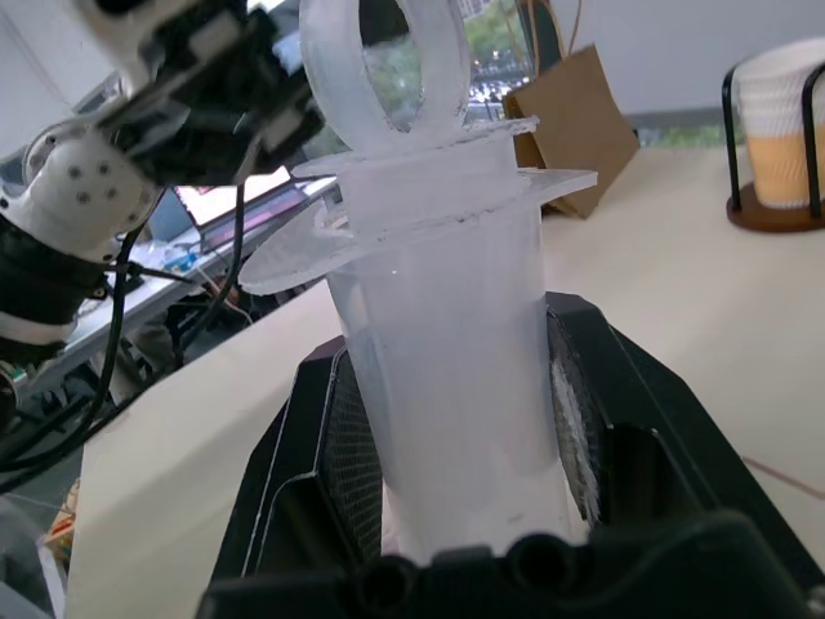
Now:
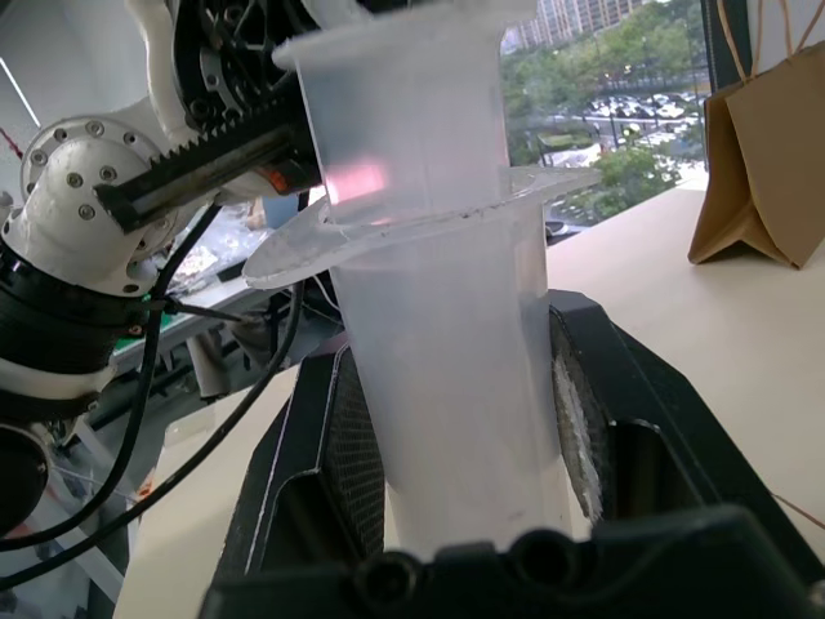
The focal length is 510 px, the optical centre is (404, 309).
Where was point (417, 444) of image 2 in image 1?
moved
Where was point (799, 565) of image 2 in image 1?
on the gripper
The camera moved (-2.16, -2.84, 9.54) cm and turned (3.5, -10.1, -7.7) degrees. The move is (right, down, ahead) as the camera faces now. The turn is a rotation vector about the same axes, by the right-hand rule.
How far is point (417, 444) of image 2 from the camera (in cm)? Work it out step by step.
Same point in image 1: it moved, so can't triangulate
Estimated depth ≈ 8.2 cm
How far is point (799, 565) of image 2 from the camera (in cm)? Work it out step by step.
Same point in image 1: it moves with the camera, so can't triangulate
Estimated depth ≈ 5.2 cm
